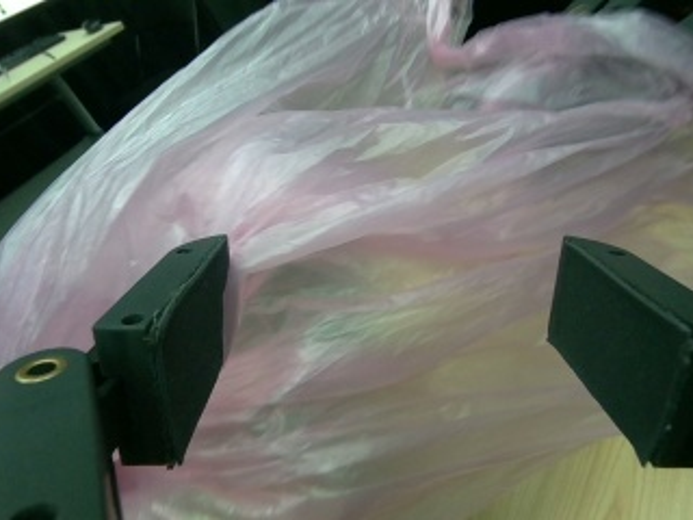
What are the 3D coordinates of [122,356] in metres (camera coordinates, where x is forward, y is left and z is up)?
(0.071, 0.034, -0.014)

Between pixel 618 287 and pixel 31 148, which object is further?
pixel 31 148

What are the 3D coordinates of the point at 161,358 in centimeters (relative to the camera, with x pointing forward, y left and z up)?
(7.2, 2.8, -1.5)

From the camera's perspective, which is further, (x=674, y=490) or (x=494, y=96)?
(x=674, y=490)

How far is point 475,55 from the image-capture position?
6.13 inches

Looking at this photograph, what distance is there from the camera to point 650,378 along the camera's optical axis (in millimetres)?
73

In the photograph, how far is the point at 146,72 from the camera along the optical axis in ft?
7.046

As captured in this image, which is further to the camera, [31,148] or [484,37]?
[31,148]

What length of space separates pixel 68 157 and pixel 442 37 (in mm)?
2083

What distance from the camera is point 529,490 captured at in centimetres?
28.3

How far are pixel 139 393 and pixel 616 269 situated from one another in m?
0.085

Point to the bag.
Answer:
(384,282)

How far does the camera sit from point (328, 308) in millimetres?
116

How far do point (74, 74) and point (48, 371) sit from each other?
88.09 inches

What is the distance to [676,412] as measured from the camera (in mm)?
68

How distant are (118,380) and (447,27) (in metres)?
0.152

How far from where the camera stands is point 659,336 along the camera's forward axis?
7.2 cm

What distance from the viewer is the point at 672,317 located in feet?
0.233
